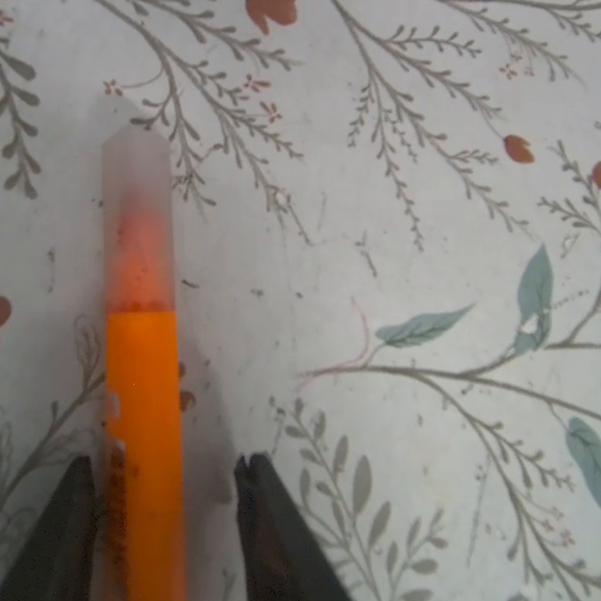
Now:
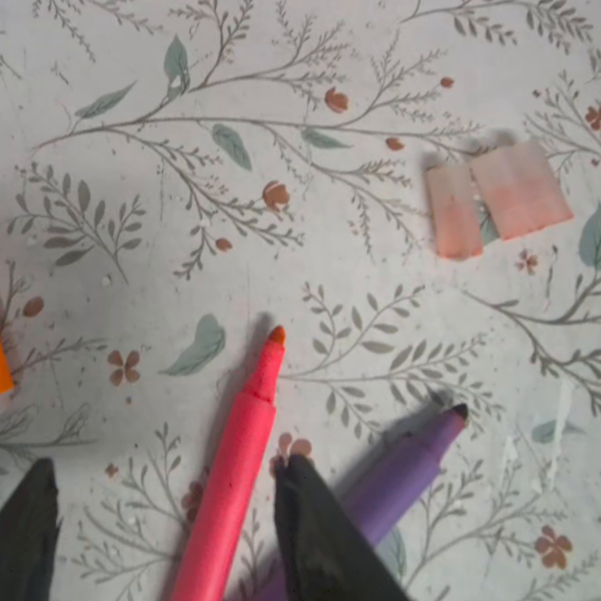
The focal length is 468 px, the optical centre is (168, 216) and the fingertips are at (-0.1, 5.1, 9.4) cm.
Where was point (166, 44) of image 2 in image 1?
[527, 253]
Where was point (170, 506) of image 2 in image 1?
out of view
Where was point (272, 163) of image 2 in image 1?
out of view
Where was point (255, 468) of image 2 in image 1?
out of view
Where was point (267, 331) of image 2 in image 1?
out of view
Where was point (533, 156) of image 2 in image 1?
out of view
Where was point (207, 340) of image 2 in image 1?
out of view
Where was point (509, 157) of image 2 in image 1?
out of view
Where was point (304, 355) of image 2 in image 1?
out of view
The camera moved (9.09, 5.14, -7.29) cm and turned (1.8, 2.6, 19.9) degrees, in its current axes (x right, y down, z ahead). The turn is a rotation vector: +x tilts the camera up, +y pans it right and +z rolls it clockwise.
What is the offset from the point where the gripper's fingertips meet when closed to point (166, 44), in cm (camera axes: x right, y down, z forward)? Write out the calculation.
Same point in image 1: (527, 253)
Lens distortion: small
Without the rotation = (527, 253) rotated by (-1.8, -2.6, -19.9) degrees = (488, 149)
Disparity in x = 488 - 166 = 322 px
Pixels from centre = 488 - 168 = 320 px
Depth = (focal length * move right - pixels from centre * move ahead) / disparity = (468 * 9.09 - 320 * (-7.29)) / 322 = (4254.12 - (-2332.8)) / 322 = 6586.92 / 322 = 20.5 cm
Right of the camera ~ -0.1 cm
Down from the camera ~ -7.0 cm
Offset = (right, down, depth) - fingertips = (-0.1, -7.0, 20.5) - (-0.1, 5.1, 9.4) = (0.0, -12.1, 11.1) cm
Between the fingers? no
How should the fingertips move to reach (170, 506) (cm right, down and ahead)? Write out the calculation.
Same point in image 1: out of view, so can't triangulate
Depth by eye ~ 15.9 cm
Right of the camera ~ 0.1 cm
Down from the camera ~ 9.2 cm
Offset = (right, down, depth) - fingertips = (0.1, 9.2, 15.9) - (-0.1, 5.1, 9.4) = (0.2, 4.1, 6.5) cm
Between the fingers? no
